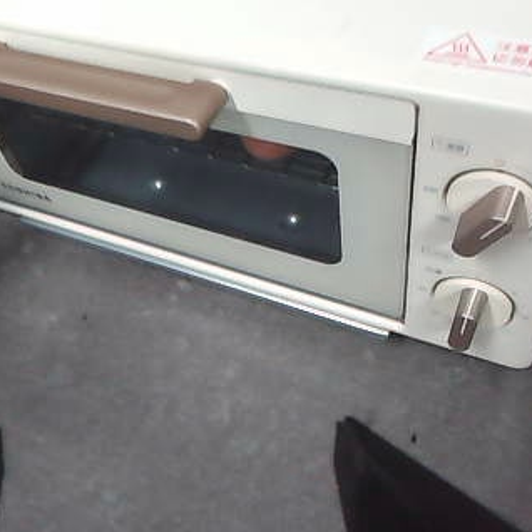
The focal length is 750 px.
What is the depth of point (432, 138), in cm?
28.8
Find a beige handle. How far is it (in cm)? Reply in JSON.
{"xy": [117, 97], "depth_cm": 32.9}
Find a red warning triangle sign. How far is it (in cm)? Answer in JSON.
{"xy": [460, 49], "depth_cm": 28.2}
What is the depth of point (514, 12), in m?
0.29
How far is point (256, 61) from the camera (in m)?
0.30
